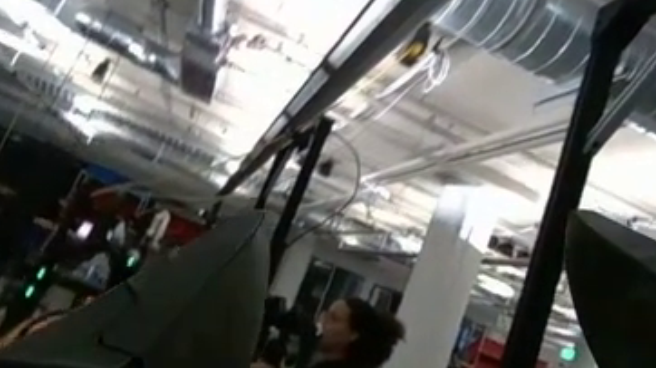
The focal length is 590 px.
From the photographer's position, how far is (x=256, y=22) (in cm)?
429.4

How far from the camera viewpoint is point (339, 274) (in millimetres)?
5837

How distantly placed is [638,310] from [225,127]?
19.528ft

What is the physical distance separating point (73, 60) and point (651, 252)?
247.39 inches

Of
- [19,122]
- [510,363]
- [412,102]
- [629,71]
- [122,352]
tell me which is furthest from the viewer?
[19,122]

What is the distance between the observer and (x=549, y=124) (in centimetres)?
370.1

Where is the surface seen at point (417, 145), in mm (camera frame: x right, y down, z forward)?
(841, -359, 5426)

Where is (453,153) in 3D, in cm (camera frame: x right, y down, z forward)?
(106.9, -26.4, 490.8)

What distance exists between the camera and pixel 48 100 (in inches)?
225.86

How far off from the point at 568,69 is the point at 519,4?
405mm

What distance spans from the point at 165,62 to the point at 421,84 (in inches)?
95.32

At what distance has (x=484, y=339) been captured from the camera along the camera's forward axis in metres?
5.752

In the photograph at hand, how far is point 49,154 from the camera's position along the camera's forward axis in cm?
558.7

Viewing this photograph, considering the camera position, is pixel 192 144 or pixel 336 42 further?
pixel 192 144

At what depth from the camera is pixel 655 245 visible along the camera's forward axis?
86 mm

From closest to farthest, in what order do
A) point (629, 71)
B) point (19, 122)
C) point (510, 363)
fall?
1. point (510, 363)
2. point (629, 71)
3. point (19, 122)

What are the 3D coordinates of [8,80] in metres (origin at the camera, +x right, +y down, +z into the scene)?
(-3.015, -0.986, 5.686)

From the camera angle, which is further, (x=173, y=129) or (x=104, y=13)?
(x=173, y=129)

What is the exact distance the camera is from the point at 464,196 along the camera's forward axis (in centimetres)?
536.1

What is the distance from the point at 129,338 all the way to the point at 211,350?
0.056ft

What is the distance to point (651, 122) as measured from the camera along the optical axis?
2733 millimetres

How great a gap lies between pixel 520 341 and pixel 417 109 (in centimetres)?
406.3

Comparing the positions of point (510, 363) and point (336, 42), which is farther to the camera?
point (336, 42)
